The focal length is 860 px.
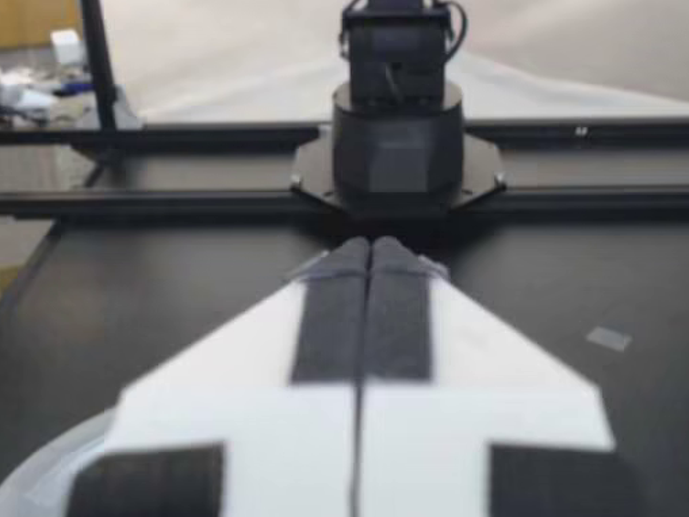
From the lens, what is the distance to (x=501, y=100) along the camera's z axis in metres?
1.057

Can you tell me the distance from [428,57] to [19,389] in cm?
41.9

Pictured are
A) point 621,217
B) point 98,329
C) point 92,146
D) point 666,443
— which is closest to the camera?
point 666,443

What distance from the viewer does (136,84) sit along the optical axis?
3.250 ft

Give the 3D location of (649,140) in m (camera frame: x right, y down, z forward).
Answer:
(0.331, -0.129, 0.932)

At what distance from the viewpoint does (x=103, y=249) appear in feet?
2.470

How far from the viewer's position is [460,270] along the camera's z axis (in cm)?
70.5

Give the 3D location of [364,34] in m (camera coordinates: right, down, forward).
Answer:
(0.017, -0.189, 0.729)

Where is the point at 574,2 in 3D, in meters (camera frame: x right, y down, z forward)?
(0.275, -0.307, 1.029)

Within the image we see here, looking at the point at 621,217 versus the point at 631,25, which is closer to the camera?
the point at 621,217

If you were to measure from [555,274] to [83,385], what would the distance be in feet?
1.222

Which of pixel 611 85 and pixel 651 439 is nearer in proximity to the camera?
pixel 651 439

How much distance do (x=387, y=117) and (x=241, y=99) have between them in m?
0.349

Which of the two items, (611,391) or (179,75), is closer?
(611,391)

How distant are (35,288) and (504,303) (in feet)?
1.226

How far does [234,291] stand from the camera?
2.250 feet

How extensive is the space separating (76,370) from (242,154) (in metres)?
0.379

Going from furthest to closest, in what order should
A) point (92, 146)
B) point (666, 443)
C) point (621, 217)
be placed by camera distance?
point (92, 146) > point (621, 217) > point (666, 443)

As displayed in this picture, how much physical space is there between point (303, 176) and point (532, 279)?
24.2 cm

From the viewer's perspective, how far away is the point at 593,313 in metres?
0.645

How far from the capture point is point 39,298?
2.253 ft

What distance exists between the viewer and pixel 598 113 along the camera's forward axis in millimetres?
1008

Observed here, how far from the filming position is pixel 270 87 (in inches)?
41.74
